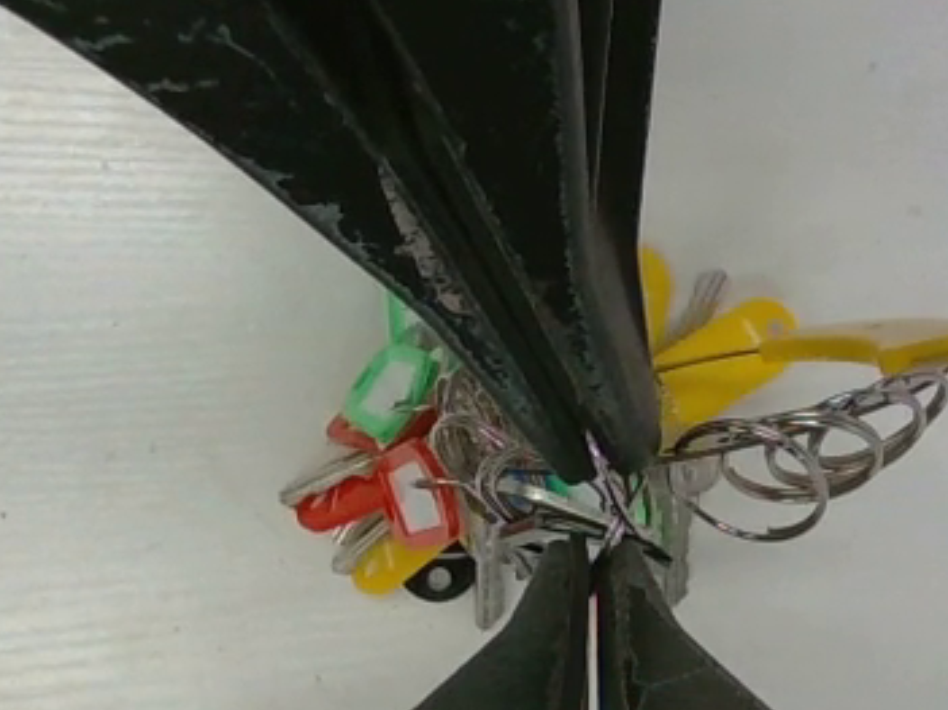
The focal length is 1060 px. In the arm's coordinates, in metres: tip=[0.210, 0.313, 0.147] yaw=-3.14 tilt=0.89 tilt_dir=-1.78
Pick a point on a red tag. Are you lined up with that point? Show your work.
Red tag: at (355, 498)
Going straight down, the gripper lands at: (470, 493)
Offset right in the image ~ -0.030 m
Offset up in the image ~ 0.000 m
Image right, in the arm's axes = (cos(yaw), sin(yaw)) = (cos(-3.14), sin(-3.14)) = (-1.000, -0.002)
Image up, in the arm's axes = (-sin(yaw), cos(yaw)) = (0.002, -1.000)
Move = offset right * image right + offset up * image up = -0.030 * (-1.000, -0.002) + 0.000 * (0.002, -1.000) = (0.030, 0.000) m
Target = tip + move = (0.210, 0.313) + (0.030, 0.000) = (0.240, 0.313) m
Length of the move = sqrt(0.030**2 + 0.000**2) = 0.030 m
Lined up (within 0.02 m)? 0.030 >= 0.02, so no
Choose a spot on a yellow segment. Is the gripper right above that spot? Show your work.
Yellow segment: at (390, 565)
Going straight down, the gripper lands at: (470, 493)
Offset right in the image ~ -0.022 m
Offset up in the image ~ -0.017 m
Image right, in the arm's axes = (cos(yaw), sin(yaw)) = (cos(-3.14), sin(-3.14)) = (-1.000, -0.002)
Image up, in the arm's axes = (-sin(yaw), cos(yaw)) = (0.002, -1.000)
Move = offset right * image right + offset up * image up = -0.022 * (-1.000, -0.002) + (-0.017) * (0.002, -1.000) = (0.022, 0.017) m
Target = tip + move = (0.210, 0.313) + (0.022, 0.017) = (0.232, 0.330) m
Length of the move = sqrt(0.022**2 + 0.017**2) = 0.028 m
Lined up (within 0.02 m)? 0.028 >= 0.02, so no
